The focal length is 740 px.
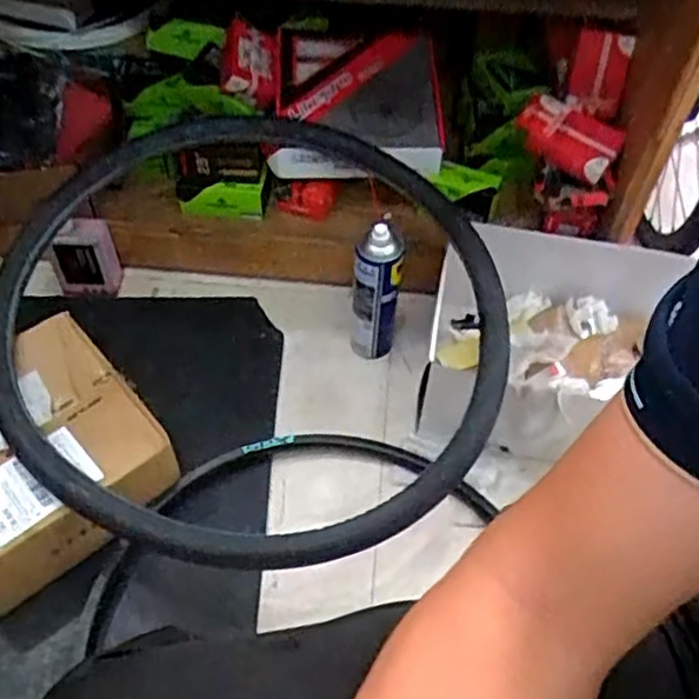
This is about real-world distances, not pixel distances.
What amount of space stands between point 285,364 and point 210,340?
17.2 centimetres

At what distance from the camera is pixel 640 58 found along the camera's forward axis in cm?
108.6

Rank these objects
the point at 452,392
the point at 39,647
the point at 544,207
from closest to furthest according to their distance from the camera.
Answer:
the point at 39,647 → the point at 452,392 → the point at 544,207

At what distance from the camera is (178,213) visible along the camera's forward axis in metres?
1.17

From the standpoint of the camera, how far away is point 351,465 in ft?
3.34

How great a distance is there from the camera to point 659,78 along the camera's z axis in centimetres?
105.3

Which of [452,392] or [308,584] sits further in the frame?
[452,392]

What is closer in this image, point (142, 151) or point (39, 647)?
point (39, 647)

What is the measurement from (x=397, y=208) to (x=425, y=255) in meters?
0.10

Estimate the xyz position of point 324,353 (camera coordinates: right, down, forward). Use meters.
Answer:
(-0.040, 0.007, 1.176)

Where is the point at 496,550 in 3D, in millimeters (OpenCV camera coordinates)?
(65, 89, 330)

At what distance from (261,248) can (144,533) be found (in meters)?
0.56

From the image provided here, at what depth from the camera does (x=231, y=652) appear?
15.53 inches

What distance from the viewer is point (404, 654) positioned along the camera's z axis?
0.32 meters

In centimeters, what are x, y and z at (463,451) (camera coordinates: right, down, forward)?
(13.1, 11.7, 85.8)

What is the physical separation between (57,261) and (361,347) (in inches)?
19.05

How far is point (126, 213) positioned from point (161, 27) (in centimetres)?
38.3

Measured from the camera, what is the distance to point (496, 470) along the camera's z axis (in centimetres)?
103.7

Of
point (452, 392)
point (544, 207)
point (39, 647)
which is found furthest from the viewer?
point (544, 207)

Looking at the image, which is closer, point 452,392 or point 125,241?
point 452,392

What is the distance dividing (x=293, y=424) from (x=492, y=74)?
2.204 feet

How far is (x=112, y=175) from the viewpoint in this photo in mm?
1093

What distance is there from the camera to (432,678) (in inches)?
12.05
